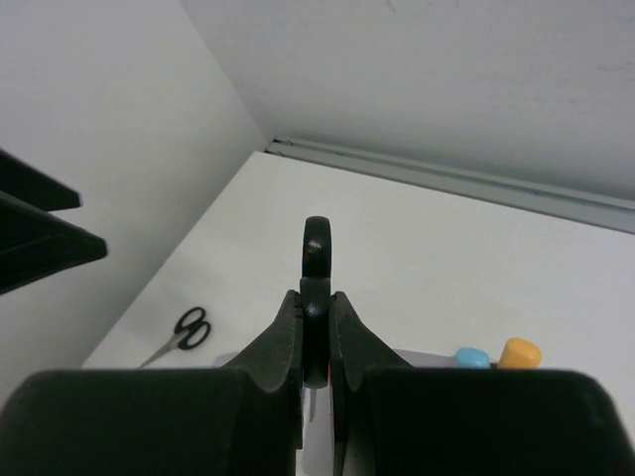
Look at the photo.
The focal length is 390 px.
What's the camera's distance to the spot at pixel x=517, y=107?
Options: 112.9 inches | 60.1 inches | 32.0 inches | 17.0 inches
17.0 inches
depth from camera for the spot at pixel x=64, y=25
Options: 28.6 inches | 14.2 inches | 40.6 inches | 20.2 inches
20.2 inches
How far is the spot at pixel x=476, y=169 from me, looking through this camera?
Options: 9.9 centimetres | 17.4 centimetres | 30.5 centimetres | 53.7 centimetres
53.7 centimetres
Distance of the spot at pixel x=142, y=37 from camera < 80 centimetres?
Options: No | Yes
Yes
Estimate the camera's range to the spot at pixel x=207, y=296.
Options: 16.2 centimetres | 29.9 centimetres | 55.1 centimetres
55.1 centimetres
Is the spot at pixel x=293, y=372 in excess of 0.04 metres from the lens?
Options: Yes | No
Yes
